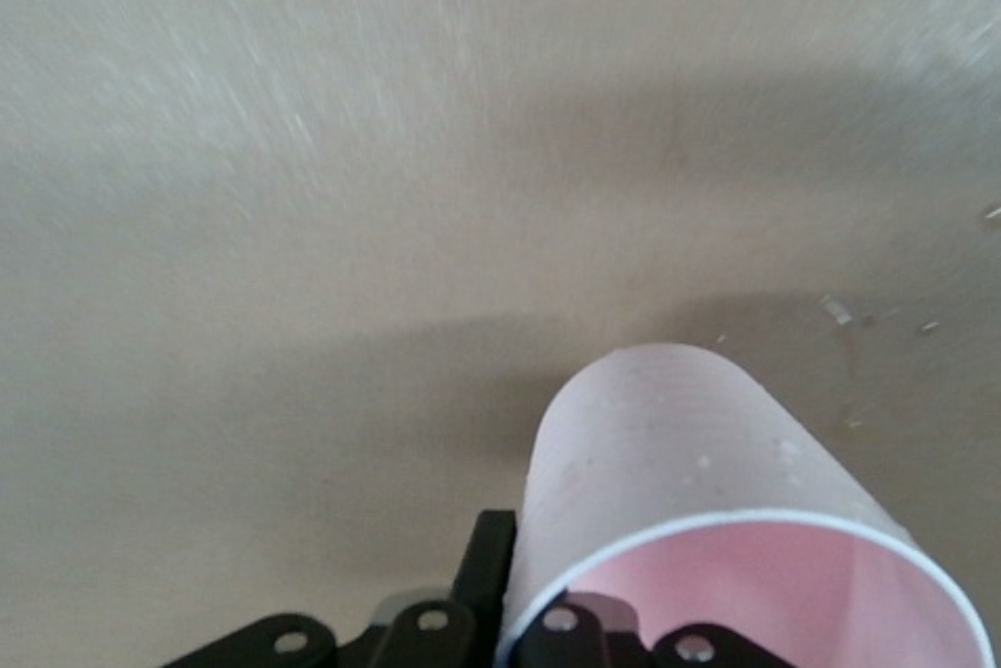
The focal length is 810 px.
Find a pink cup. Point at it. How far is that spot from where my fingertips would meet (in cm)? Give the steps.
Where the fingertips would meet: at (518, 590), depth ~ 16.4 cm
Pink cup: at (681, 499), depth ~ 11.5 cm
Ahead = object depth - fingertip depth = 11.5 - 16.4 = -4.9 cm
Right of the fingertips ~ 2.6 cm
Down from the fingertips ~ -3.1 cm
Straight-line distance = sqrt(ahead**2 + right**2 + down**2) = sqrt((-4.9)**2 + 2.6**2 + (-3.1)**2) = 6.4 cm
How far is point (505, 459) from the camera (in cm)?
25.3
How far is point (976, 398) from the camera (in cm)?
25.2
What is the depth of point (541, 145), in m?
0.231
